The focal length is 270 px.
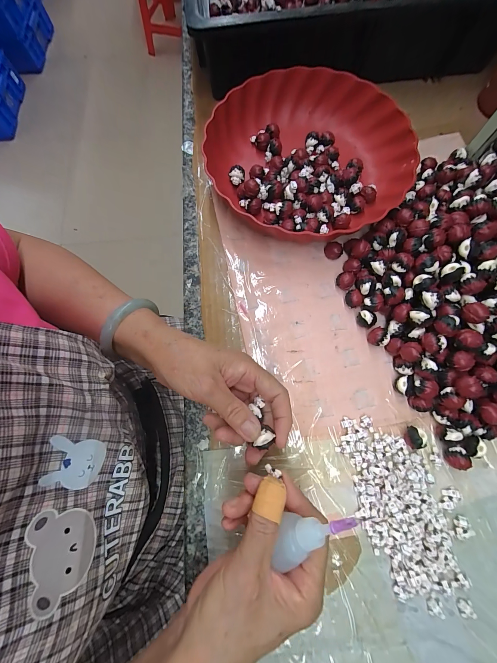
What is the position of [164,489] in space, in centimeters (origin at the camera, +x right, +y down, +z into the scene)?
(-9.7, 18.4, 31.3)

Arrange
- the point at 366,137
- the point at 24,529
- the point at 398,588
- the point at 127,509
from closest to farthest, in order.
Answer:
1. the point at 24,529
2. the point at 127,509
3. the point at 398,588
4. the point at 366,137

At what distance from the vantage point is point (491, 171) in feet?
1.025

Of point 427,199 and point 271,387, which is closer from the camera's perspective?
point 271,387

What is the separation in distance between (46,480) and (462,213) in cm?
43.3

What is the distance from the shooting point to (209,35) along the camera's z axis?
1.090ft

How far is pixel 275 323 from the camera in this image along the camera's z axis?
0.305m

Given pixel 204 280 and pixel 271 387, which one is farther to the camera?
pixel 204 280

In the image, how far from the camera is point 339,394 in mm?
284

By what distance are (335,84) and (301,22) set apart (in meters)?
0.078

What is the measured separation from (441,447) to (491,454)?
0.047 m

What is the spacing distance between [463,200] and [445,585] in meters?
0.372

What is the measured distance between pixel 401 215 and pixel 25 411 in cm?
37.6

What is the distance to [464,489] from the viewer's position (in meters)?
0.258

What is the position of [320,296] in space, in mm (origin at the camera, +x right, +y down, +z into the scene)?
(84, -41, 316)

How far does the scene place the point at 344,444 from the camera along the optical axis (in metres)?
0.264

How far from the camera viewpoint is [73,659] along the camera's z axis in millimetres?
164

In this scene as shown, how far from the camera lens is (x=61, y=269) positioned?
0.276 metres

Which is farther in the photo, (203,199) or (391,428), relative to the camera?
(203,199)

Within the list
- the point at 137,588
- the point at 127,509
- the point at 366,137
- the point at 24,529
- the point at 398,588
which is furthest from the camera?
the point at 366,137

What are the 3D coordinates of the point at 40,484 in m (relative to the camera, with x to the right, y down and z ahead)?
(-0.130, 0.095, 0.168)

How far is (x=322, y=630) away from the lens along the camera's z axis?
23.1 cm

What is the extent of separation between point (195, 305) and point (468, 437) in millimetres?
315
